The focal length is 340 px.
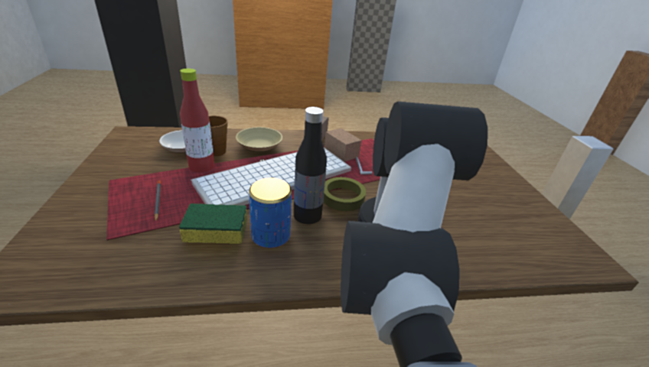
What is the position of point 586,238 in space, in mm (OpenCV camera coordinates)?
(556, 116, 719)

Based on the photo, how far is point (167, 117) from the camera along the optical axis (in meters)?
1.85

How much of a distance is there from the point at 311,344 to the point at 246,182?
34.30 inches

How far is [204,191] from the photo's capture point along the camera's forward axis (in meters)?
0.72

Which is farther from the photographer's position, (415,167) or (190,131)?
(190,131)

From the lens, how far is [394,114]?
0.48 m

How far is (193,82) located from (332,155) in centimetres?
37.5

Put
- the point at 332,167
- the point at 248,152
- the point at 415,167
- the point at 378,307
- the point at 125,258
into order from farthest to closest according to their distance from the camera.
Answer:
the point at 248,152 > the point at 332,167 > the point at 125,258 > the point at 415,167 > the point at 378,307

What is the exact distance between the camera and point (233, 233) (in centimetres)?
60.5

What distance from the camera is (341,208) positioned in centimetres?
72.2

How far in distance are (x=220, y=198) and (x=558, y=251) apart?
2.268ft

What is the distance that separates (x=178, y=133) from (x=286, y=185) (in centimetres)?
48.7

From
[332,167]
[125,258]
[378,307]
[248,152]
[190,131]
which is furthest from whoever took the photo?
[248,152]

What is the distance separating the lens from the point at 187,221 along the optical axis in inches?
23.86

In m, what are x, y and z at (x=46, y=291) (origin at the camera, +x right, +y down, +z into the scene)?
(-0.419, 0.163, 0.511)

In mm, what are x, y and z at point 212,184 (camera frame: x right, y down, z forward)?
(-245, 3, 740)

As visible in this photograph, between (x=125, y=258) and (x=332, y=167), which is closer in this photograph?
(x=125, y=258)

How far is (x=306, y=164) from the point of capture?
609mm

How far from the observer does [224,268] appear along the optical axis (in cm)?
57.4

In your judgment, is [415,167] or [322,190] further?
[322,190]

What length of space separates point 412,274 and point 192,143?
1.963 feet

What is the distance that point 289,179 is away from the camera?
78.2 cm

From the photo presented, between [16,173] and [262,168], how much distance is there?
220.3 centimetres
